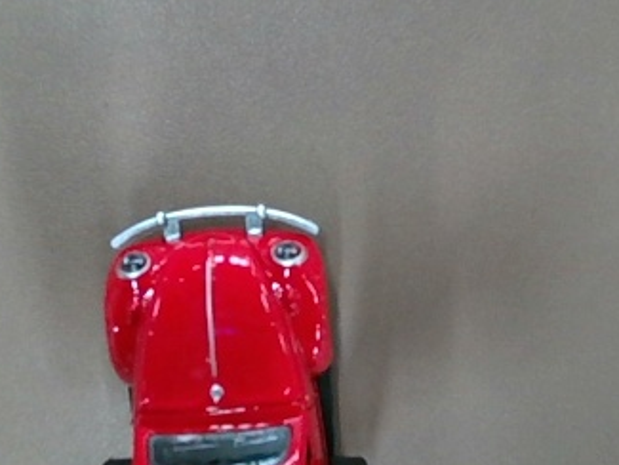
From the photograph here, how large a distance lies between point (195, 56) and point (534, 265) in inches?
3.40

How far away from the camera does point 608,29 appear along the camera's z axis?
0.156m

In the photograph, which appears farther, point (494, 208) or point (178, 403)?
point (494, 208)

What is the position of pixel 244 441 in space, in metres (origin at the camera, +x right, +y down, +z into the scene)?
(-0.012, 0.037, 0.132)

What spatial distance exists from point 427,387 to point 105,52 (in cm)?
10.2

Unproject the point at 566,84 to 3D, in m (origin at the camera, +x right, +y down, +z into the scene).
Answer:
(0.054, -0.031, 0.158)

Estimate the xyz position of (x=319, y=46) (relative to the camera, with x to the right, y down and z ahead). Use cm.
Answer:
(0.2, -3.9, 15.6)

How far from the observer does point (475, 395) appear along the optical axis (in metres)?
0.168

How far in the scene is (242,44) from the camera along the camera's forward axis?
155 mm

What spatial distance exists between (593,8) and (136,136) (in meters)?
0.100

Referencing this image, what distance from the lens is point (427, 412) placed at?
0.552 ft

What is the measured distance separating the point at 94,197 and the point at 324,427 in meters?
0.072

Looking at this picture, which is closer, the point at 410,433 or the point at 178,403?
the point at 178,403

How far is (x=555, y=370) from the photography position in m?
0.167

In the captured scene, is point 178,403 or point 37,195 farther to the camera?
point 37,195

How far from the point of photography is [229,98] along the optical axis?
157mm

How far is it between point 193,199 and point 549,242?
78 millimetres

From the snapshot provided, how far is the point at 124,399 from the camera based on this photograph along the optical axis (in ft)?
0.545

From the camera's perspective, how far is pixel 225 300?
135 mm

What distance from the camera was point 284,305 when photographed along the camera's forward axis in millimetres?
143
